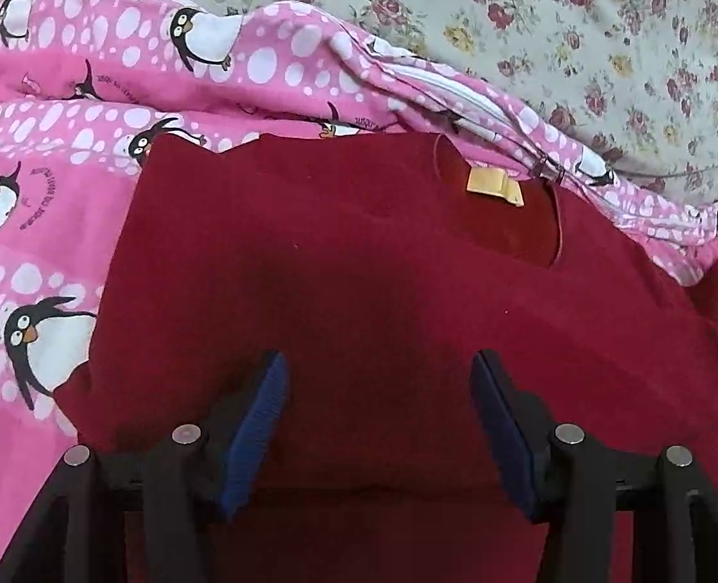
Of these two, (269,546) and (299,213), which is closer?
(269,546)

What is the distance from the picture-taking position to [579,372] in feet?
0.545

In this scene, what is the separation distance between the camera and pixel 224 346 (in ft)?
0.435

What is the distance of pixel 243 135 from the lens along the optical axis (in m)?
0.230

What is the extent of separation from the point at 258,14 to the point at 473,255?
0.616ft

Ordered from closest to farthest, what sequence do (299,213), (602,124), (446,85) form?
(299,213) < (446,85) < (602,124)

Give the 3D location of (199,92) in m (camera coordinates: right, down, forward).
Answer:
(-0.103, -0.122, 0.212)

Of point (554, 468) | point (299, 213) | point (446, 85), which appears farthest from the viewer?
point (446, 85)

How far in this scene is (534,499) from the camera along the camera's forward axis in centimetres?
6.6

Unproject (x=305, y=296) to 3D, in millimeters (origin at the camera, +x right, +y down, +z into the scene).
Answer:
(-21, 2, 150)

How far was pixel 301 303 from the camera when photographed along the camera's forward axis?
0.149 meters

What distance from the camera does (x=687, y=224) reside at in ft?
1.018

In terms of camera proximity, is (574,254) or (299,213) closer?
(299,213)

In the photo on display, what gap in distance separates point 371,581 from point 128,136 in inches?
10.31

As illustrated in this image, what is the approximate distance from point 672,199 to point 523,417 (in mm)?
389

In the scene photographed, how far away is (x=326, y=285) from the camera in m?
0.154

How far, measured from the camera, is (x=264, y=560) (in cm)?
10.2

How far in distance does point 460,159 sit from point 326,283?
0.151m

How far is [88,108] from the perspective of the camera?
7.90 inches

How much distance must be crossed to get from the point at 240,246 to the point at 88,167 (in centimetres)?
12.2

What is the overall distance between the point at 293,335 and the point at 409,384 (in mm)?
46

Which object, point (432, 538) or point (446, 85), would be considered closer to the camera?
point (432, 538)

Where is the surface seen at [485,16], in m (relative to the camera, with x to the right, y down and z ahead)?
(0.095, -0.209, 0.237)
